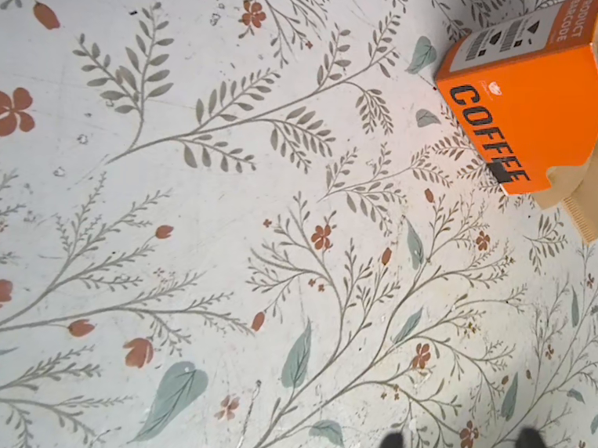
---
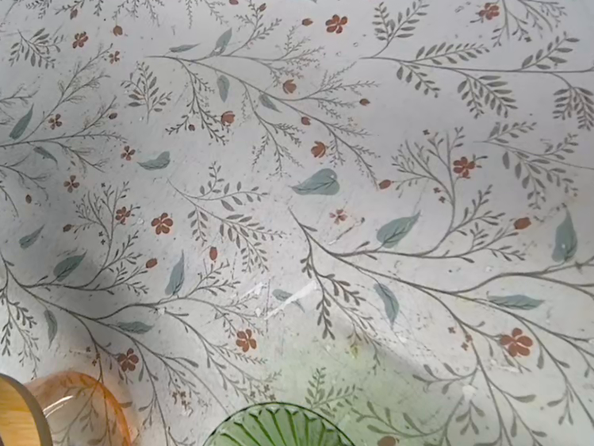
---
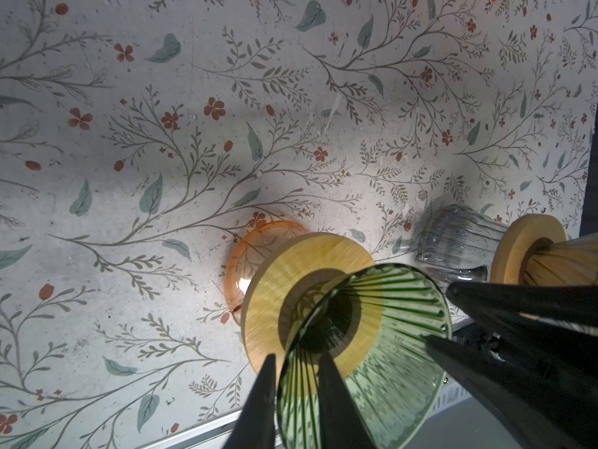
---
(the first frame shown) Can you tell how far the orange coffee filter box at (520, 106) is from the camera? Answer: 30.4 centimeters
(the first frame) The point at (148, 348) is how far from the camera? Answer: 25.8 centimeters
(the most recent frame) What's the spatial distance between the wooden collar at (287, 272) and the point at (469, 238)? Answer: 23.0 centimeters
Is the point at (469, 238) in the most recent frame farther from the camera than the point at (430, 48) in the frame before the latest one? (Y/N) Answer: N
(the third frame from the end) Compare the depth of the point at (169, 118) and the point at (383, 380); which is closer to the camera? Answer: The point at (169, 118)
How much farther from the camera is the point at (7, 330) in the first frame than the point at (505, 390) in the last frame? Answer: 14.9 centimeters
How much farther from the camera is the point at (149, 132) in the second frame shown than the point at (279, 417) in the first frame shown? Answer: 13.2 centimeters
